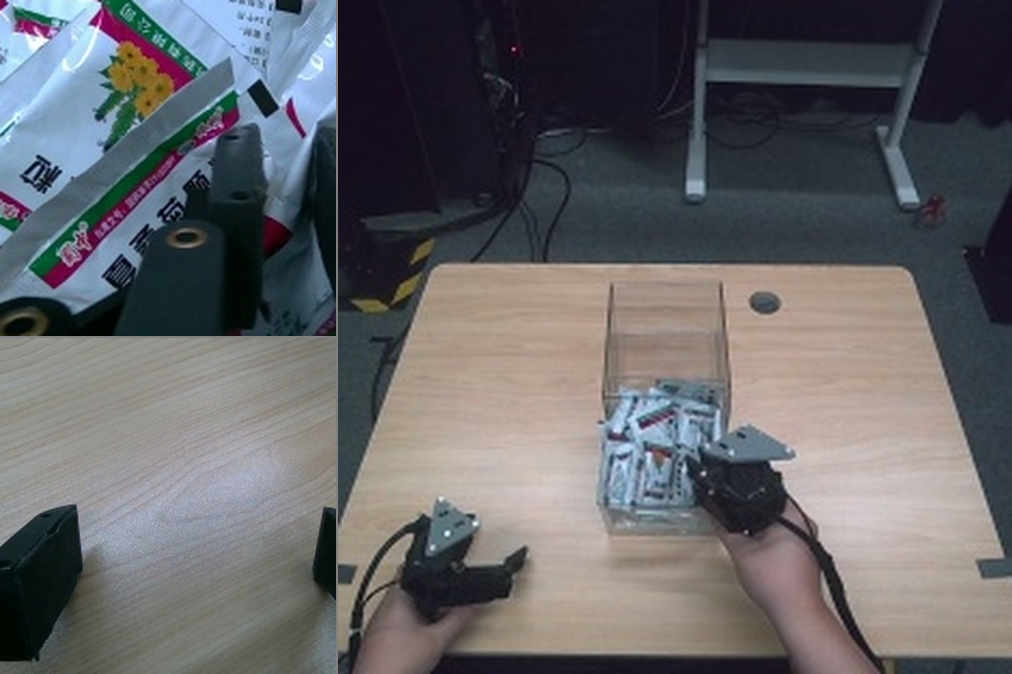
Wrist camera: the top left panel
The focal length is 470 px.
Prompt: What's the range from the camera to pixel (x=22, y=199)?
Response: 11.0 cm.

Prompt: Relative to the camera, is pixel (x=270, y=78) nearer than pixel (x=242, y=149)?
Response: No.

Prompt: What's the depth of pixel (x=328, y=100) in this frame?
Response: 11.5 cm.

